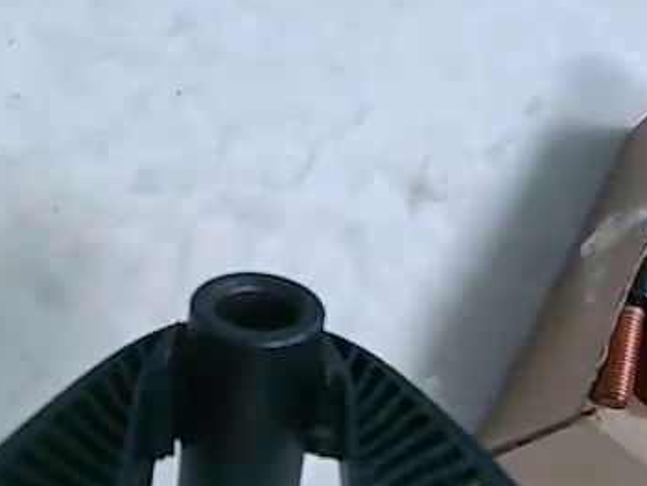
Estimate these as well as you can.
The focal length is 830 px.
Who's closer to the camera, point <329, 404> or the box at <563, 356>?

point <329, 404>

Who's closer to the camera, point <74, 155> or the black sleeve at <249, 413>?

the black sleeve at <249, 413>

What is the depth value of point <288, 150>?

25.0 centimetres

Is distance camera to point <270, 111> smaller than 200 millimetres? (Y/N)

N

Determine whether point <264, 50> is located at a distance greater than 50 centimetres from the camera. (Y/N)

N

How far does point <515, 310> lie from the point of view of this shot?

25.0 centimetres

